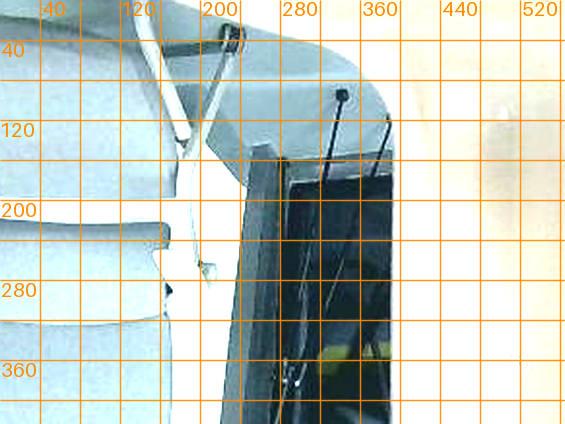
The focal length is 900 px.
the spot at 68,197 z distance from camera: 1.5 metres
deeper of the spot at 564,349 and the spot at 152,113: The spot at 152,113
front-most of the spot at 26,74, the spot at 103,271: The spot at 26,74
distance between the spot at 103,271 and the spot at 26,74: 0.3 metres
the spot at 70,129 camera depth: 1.3 metres
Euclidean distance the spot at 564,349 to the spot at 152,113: 1.2 metres
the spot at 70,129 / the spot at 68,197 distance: 0.2 metres
